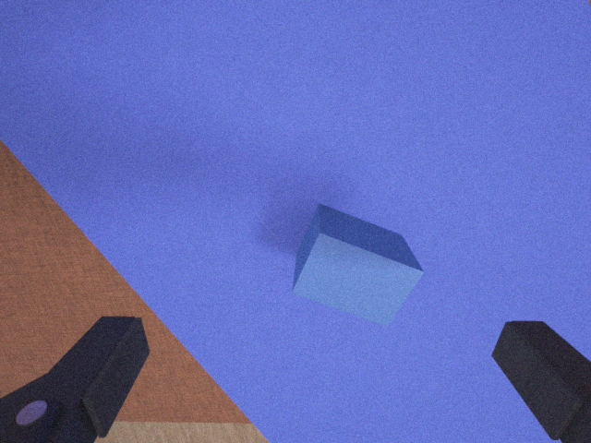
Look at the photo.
Q1. Tell me how far it is between point <326, 165> and point <38, 157>. Measure in cm.
A1. around 15 centimeters

Q2. What is the distance between the camera and the block at pixel <355, 266>? Measure in cm.
A2. around 13 centimeters

Q3. need distance the block at pixel <355, 266> to point <313, 208>
Measure in cm.
A3. around 4 centimeters

Q4. the depth at point <38, 157>? Measure in cm.
A4. around 15 centimeters

Q5. How long would a straight line from point <215, 157> to point <578, 154> be? Measure in cm.
A5. around 17 centimeters

Q6. Tell me the distance from the viewpoint to point <253, 165>. Measure in cm.
A6. around 15 centimeters

Q7. Let me know whether point <215, 157> is farther from the camera than 30 centimeters.
A7. no

Q8. Please report the distance between the lens and point <181, 157>. Measure in cm.
A8. around 15 centimeters

